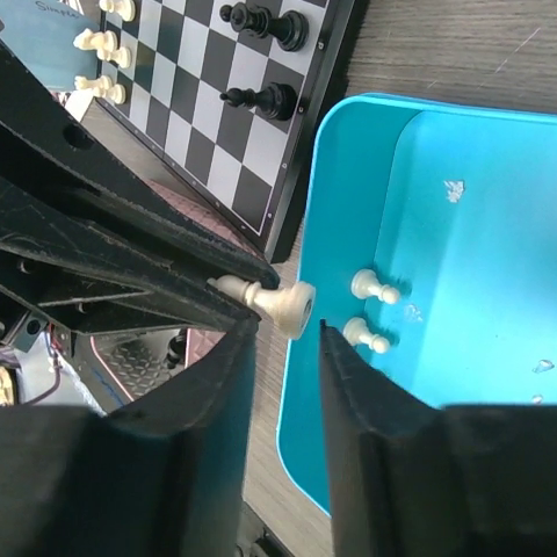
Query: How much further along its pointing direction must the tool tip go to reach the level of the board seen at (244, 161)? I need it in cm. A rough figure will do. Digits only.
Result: 15
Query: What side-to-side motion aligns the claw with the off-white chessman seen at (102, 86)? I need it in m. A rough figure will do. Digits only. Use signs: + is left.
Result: +0.16
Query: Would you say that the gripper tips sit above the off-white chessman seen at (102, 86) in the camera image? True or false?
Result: False.
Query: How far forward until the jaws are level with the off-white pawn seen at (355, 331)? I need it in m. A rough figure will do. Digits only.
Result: 0.05
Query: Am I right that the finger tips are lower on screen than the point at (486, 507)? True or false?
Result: False.
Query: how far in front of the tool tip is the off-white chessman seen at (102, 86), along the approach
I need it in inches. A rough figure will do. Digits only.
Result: 12
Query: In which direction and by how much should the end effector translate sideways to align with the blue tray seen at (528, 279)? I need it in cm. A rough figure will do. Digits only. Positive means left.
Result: -10
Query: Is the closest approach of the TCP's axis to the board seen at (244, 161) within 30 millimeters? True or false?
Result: False.
